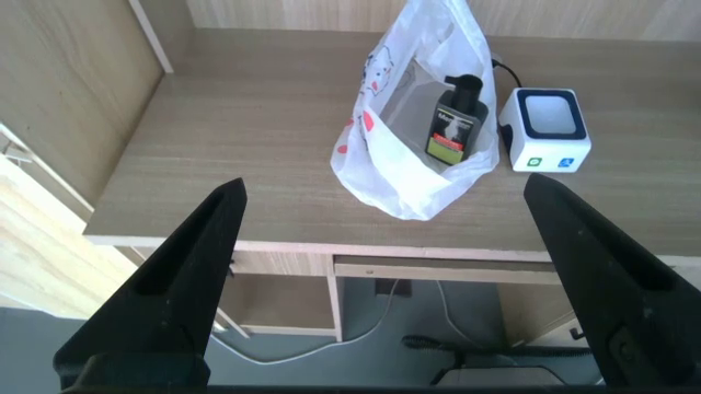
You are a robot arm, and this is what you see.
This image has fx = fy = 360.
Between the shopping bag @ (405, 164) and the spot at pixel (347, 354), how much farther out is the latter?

61.5 cm behind.

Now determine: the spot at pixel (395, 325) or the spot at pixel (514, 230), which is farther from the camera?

The spot at pixel (395, 325) is more distant.

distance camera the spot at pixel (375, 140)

Somewhere near 42.6 cm.

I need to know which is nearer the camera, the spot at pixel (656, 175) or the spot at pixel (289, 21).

Closer: the spot at pixel (656, 175)

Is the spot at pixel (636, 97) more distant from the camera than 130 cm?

No

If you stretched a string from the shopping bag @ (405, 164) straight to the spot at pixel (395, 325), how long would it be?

Somewhere around 77.2 cm.

